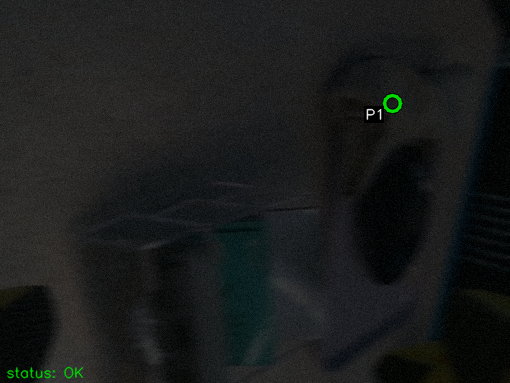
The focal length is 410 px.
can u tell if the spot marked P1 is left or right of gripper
For the spot marked P1, it's right.
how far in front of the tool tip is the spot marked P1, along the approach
239 mm more.
